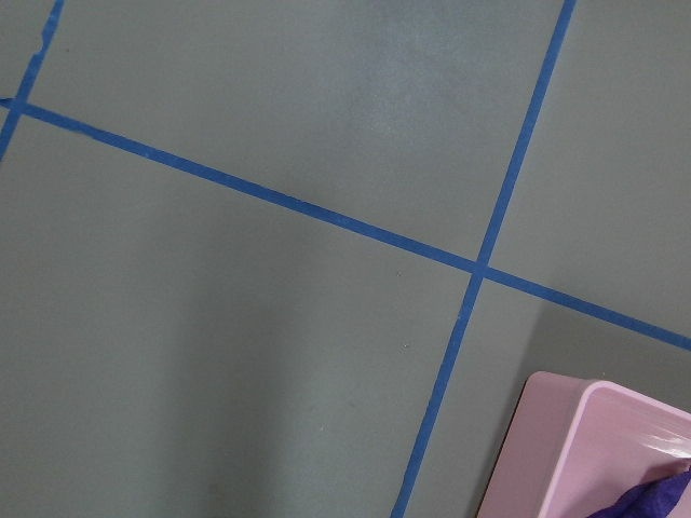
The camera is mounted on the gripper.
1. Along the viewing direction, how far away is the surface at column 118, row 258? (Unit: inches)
Approx. 15.8 inches
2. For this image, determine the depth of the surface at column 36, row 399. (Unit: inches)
Approx. 15.5 inches
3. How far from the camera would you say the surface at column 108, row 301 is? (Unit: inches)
Approx. 15.7 inches
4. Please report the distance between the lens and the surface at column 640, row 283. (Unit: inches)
Approx. 16.5 inches
